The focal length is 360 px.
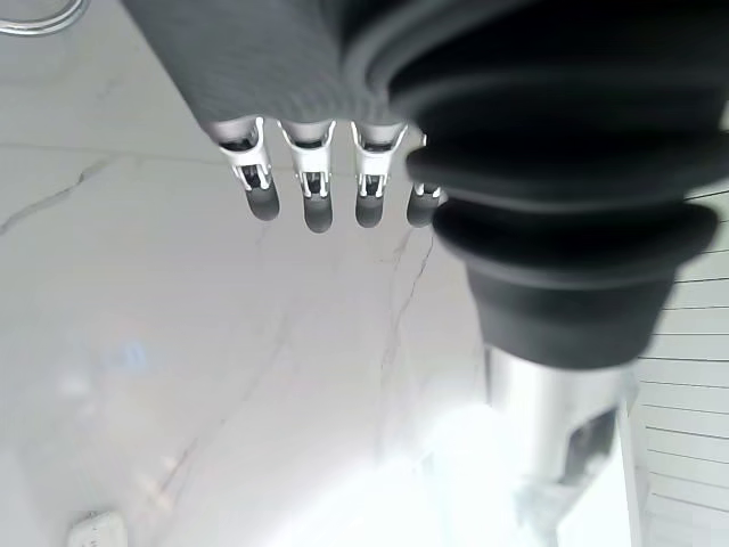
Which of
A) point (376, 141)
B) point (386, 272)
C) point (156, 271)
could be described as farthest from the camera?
point (386, 272)

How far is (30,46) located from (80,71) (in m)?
0.066

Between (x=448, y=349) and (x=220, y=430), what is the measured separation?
2.499 feet

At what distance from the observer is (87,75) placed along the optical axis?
0.576m

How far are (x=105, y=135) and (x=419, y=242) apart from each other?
818mm

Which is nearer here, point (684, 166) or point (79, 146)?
point (684, 166)

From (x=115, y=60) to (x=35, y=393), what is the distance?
0.551m

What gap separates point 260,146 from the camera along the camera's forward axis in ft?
0.420

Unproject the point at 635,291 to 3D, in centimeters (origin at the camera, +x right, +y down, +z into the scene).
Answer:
(4.9, 0.0, 6.6)

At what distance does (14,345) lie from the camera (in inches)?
19.39

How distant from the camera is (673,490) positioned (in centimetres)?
182.7

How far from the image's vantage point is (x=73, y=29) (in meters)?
0.568

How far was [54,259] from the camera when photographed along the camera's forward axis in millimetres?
530

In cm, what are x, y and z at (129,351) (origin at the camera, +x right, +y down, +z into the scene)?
(-40.0, 9.9, 58.7)

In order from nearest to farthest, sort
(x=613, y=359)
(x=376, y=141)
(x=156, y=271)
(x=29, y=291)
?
(x=613, y=359)
(x=376, y=141)
(x=29, y=291)
(x=156, y=271)

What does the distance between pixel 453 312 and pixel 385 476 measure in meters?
0.572

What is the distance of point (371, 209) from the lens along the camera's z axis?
173mm

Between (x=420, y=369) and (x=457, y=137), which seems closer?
(x=457, y=137)

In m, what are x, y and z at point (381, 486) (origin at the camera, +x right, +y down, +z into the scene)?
(0.024, 0.516, 0.941)

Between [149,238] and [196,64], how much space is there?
0.654 m

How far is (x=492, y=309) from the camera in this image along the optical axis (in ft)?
0.250

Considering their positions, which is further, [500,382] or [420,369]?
[420,369]

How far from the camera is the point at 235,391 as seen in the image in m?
0.702
